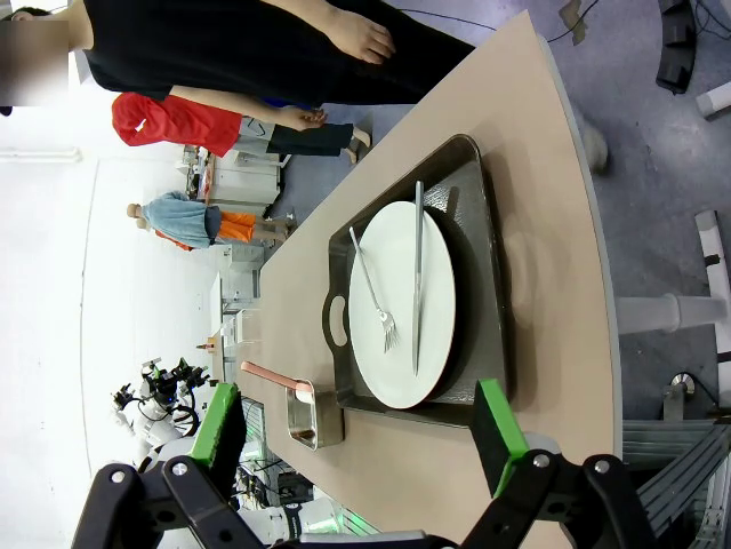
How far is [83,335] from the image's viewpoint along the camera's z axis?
396.5cm

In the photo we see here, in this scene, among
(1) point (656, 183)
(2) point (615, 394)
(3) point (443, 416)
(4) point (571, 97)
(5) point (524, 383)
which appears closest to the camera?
(2) point (615, 394)

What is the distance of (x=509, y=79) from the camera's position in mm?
371

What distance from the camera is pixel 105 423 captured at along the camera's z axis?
387.3cm

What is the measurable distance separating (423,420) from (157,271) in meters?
4.85

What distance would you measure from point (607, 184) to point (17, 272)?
548.2 cm

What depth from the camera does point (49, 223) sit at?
393.4cm

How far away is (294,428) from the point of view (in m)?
0.82

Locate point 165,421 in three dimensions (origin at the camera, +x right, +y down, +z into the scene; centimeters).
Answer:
(-63.9, 44.0, 115.4)

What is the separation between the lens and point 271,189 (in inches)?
155.00

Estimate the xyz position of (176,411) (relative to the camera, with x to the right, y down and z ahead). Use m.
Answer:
(-0.613, 0.415, 1.194)

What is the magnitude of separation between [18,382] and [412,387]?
16.640 ft

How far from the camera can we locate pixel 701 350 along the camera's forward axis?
0.81m

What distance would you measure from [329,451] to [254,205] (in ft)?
11.78

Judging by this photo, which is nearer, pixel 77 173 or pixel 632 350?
pixel 632 350

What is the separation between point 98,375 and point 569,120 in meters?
5.04

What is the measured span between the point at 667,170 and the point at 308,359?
1.07m

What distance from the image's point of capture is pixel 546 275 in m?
0.33

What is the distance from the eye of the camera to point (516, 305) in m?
0.36

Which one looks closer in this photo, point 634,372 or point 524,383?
point 524,383

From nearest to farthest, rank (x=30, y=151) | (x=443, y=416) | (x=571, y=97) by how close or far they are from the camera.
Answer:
1. (x=443, y=416)
2. (x=571, y=97)
3. (x=30, y=151)

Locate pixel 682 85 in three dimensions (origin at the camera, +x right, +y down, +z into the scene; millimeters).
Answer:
(876, -547, 807)

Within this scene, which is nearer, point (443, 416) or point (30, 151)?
point (443, 416)
